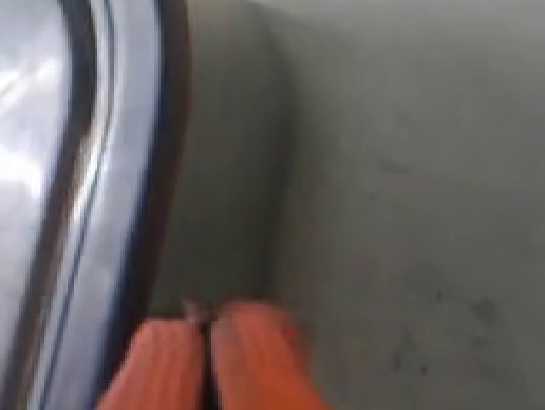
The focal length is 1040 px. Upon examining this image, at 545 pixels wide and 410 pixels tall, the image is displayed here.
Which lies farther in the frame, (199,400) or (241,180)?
(241,180)

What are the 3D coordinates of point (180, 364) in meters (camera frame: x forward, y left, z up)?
(0.102, 0.009, -0.015)

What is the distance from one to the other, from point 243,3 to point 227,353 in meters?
0.113

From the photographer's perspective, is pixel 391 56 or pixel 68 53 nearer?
pixel 68 53

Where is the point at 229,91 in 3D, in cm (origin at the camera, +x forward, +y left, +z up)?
(17.3, 0.7, 1.9)

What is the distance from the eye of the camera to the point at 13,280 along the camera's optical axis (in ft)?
0.457

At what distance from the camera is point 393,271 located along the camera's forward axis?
7.51 inches

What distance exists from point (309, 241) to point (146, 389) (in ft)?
0.347

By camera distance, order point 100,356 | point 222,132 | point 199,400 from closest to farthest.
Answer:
1. point 199,400
2. point 100,356
3. point 222,132

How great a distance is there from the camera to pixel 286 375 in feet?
0.331

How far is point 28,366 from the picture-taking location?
5.38 inches

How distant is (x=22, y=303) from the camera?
138 millimetres

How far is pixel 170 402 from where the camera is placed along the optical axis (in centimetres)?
9.5

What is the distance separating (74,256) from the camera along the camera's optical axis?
135 millimetres

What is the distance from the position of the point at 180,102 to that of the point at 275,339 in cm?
4.0

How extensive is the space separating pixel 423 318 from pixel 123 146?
0.248 ft

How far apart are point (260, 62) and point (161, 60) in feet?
0.191

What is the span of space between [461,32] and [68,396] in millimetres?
98

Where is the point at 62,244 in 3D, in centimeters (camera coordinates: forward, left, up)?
(13.6, 2.8, -0.5)

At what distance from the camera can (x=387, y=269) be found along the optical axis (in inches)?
7.54

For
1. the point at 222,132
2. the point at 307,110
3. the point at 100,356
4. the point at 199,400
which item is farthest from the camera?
the point at 307,110

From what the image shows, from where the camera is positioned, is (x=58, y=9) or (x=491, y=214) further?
(x=491, y=214)

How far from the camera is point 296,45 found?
0.206 m
